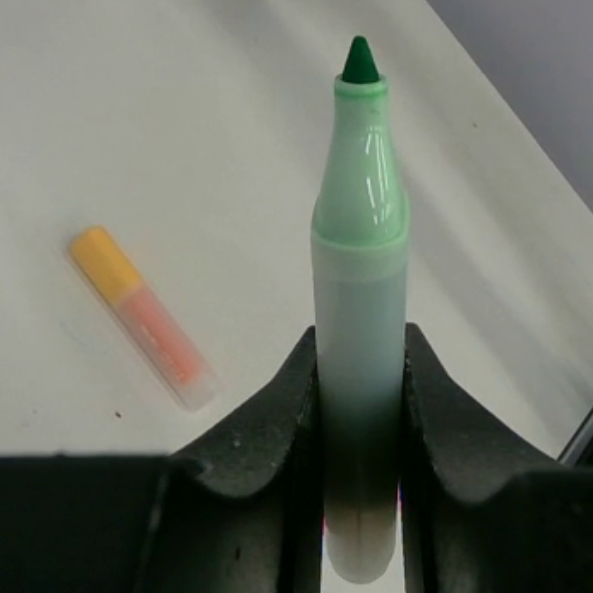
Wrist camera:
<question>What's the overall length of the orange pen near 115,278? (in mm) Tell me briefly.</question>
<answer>116 millimeters, roughly.</answer>
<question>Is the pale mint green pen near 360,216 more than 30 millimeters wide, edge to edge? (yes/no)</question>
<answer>no</answer>
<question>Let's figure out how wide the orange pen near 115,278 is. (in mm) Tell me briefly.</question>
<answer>Close to 23 millimeters.</answer>
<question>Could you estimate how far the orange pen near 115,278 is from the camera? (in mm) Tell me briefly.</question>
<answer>Somewhere near 368 millimeters.</answer>
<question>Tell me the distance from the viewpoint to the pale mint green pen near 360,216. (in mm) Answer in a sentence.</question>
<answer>It's about 93 millimeters away.</answer>
